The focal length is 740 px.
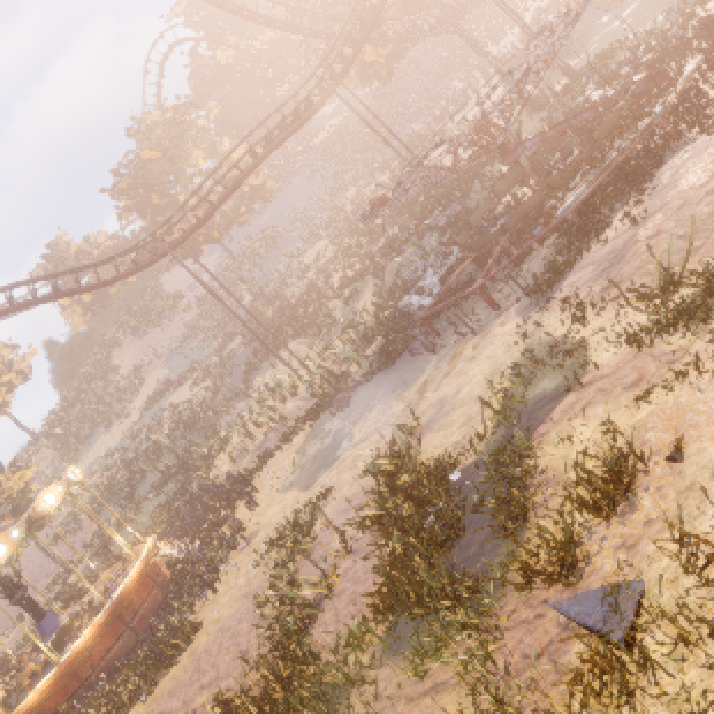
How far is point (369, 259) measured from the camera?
1596 inches

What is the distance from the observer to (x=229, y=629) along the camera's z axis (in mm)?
17511

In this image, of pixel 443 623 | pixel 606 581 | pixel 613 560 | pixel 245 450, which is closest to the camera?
pixel 606 581

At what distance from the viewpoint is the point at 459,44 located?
7219cm

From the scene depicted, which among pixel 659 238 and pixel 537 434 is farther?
pixel 659 238

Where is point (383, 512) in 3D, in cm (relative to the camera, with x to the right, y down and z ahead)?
(51, 286, 1494)

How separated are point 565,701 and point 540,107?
34.3 m

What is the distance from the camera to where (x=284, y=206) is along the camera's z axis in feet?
241

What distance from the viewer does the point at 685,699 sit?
6.37 metres

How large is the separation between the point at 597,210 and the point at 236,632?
12.8m

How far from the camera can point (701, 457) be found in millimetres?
8322

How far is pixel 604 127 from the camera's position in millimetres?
19993

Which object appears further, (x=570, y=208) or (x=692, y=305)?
(x=570, y=208)

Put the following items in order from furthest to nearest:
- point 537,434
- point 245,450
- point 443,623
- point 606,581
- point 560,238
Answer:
point 245,450, point 560,238, point 537,434, point 443,623, point 606,581

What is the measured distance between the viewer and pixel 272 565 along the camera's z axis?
56.5 ft

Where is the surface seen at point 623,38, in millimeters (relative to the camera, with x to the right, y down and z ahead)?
(12881, -15476, 33663)

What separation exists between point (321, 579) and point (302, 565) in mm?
2412

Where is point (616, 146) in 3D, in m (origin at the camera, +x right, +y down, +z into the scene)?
(6.62, -5.45, 18.24)

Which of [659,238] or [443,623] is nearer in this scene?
[443,623]

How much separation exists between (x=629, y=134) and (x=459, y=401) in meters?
7.92

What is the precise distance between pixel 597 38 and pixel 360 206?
19.0m

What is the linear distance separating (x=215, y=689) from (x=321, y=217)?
4885 centimetres

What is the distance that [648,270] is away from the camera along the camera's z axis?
1328 cm
